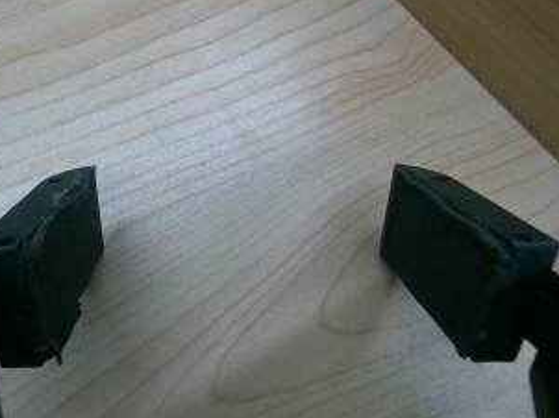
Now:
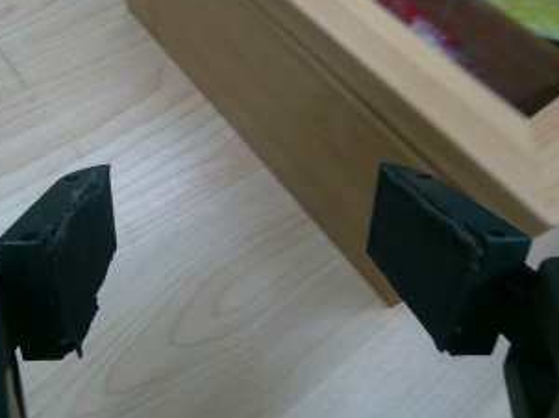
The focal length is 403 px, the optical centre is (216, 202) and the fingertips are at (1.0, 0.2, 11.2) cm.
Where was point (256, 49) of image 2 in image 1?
out of view
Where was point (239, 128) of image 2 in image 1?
[414, 9]
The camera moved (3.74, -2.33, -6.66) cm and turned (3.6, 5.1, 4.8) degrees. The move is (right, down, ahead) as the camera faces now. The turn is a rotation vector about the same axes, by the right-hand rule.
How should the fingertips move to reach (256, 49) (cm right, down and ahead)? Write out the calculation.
Same point in image 1: out of view, so can't triangulate
Depth ≈ 15.9 cm
Right of the camera = (x − centre x) × depth ÷ focal length = (256 − 216) × 15.9 ÷ 403 = 1.6 cm
Down from the camera = (y − centre y) × depth ÷ focal length = (49 − 202) × 15.9 ÷ 403 = -6.0 cm
From the fingertips = (right, down, depth) − fingertips = (1.6, -6.0, 15.9) − (1.0, 0.2, 11.2) = (0.6, -6.2, 4.7) cm
Between the fingers? no
